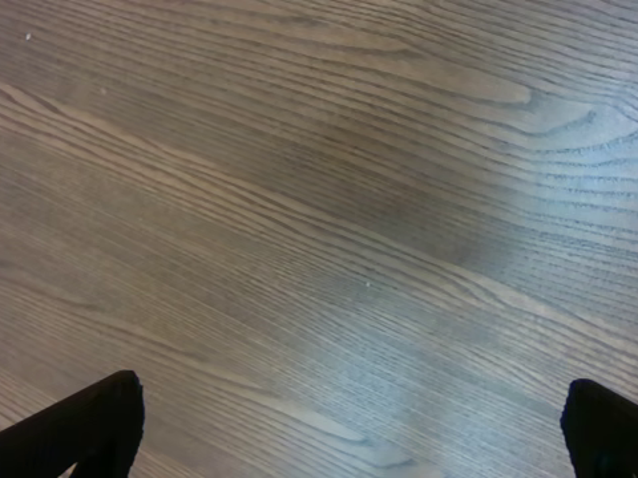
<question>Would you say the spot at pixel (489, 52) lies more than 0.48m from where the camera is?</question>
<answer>No</answer>
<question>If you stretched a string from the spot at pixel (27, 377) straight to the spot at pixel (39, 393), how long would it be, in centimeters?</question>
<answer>That's roughly 2.0cm.</answer>
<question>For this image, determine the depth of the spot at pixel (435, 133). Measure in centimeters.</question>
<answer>Around 27.9cm.</answer>
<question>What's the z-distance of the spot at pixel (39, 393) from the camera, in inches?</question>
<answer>Approximately 18.1in.</answer>
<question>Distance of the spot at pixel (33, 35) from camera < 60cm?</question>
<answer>Yes</answer>
